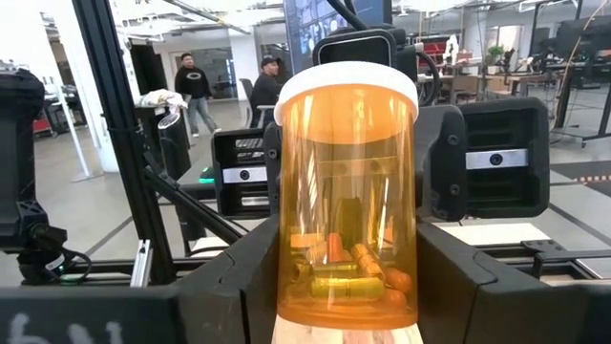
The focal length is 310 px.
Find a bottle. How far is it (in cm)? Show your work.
Pixel: (347, 108)
Edges: (281, 195), (413, 195)
Apparent size = 413 - 281 = 132 px
True size: about 3.9 cm
Depth = focal length * true size / apparent size = 310 * 3.9 / 132 = 9.2 cm
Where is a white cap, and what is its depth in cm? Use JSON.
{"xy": [348, 72], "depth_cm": 8.8}
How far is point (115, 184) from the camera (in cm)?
359.9
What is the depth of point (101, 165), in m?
3.757
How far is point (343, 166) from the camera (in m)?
0.085
